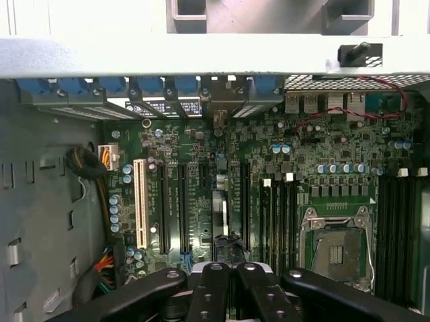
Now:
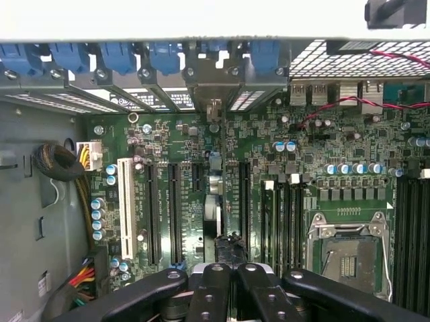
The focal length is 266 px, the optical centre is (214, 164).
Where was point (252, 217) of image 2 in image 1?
[251, 211]
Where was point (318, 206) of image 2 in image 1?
[309, 202]
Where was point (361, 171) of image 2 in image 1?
[347, 170]
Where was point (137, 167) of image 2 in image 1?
[150, 167]
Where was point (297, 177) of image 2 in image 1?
[291, 176]
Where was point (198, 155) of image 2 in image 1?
[204, 156]
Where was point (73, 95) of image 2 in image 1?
[106, 108]
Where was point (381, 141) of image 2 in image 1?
[365, 144]
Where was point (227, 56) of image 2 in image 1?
[234, 79]
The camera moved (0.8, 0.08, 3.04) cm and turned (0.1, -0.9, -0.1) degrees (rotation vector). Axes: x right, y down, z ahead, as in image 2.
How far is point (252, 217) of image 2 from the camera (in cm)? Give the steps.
Match in image 1: (251, 211)
Lens distortion: small
With the camera's turn undone = (251, 211) rotated by (-0.1, 0.9, 0.1) degrees = (255, 212)
Shift in y = 212 - 217 = -5 px, too small to triangulate
Depth by eye ≈ 23.6 cm
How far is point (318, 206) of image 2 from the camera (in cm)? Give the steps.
Match in image 1: (309, 202)
Lens distortion: small
With the camera's turn undone = (309, 202) rotated by (-0.1, 0.9, 0.1) degrees = (314, 203)
Shift in x = 314 - 318 = -4 px, too small to triangulate
Depth by eye ≈ 23.7 cm
